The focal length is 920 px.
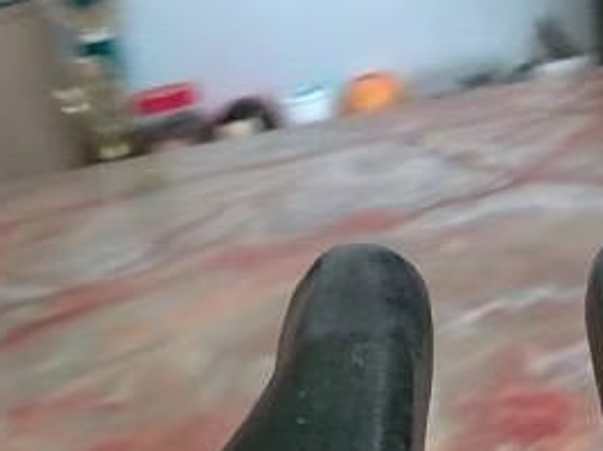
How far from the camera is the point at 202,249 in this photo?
25.88 inches

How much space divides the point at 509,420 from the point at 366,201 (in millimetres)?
328

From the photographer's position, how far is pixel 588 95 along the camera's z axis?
2.652 feet

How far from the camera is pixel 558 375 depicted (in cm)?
37.5

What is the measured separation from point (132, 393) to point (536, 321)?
8.04 inches

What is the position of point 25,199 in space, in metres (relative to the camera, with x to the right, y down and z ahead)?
(-0.255, -0.024, 0.906)

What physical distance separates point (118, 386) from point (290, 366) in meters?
0.414

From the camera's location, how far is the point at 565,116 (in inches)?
30.28

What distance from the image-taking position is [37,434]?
1.493 ft

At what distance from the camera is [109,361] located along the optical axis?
513 mm

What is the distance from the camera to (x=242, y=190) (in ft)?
2.563

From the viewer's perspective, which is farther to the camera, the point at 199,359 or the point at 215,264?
the point at 215,264

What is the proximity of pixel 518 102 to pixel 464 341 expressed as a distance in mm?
470

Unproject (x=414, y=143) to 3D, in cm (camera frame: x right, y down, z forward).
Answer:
(10.0, -7.2, 79.0)

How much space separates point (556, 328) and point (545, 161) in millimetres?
270

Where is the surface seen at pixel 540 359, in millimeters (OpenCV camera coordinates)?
(106, 60, 391)

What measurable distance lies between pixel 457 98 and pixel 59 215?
0.393m

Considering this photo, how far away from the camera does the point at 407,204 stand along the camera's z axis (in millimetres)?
637

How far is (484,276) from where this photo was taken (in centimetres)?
48.9
